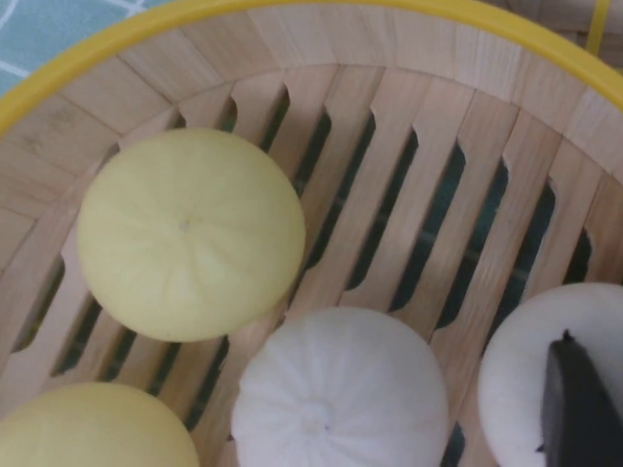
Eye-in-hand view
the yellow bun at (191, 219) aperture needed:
54 mm
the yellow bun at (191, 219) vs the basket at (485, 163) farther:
the basket
